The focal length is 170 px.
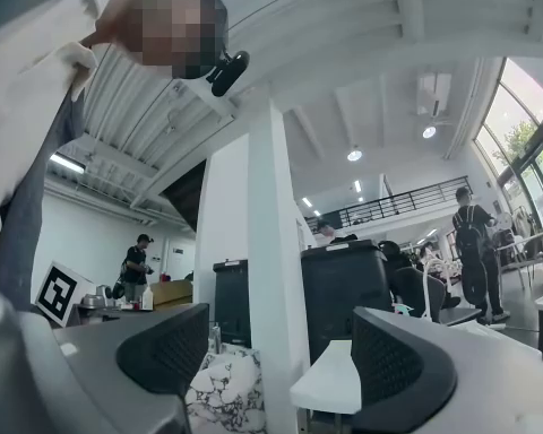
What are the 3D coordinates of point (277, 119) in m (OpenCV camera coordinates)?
(0.046, -0.823, 1.338)

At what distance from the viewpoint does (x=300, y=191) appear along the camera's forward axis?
273.69 inches

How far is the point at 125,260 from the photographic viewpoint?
2473mm

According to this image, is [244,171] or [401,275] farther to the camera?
[244,171]

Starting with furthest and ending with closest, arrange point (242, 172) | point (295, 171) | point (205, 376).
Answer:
point (295, 171) > point (242, 172) > point (205, 376)

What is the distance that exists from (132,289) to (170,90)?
3111mm

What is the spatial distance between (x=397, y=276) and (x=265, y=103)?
1.722m

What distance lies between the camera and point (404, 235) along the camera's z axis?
4.784 m

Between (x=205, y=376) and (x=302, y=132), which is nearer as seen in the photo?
(x=205, y=376)

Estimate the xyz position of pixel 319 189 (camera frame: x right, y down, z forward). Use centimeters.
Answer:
(189.8, -111.5, 658.8)

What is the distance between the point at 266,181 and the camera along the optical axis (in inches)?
39.31

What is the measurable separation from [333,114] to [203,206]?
4.763m

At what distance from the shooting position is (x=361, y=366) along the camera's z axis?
0.063 meters

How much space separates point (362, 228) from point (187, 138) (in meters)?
5.129

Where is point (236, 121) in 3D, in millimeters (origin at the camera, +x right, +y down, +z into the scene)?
(-343, -942, 1566)

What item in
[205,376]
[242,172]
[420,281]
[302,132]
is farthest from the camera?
[302,132]

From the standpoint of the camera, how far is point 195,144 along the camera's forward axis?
1809mm

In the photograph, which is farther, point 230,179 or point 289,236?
point 230,179

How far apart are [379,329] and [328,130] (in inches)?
235.56

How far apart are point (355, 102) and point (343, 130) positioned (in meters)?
1.041

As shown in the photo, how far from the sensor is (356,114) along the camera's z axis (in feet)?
14.216

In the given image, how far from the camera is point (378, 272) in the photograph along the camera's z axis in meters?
0.847

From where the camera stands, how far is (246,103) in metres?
1.570
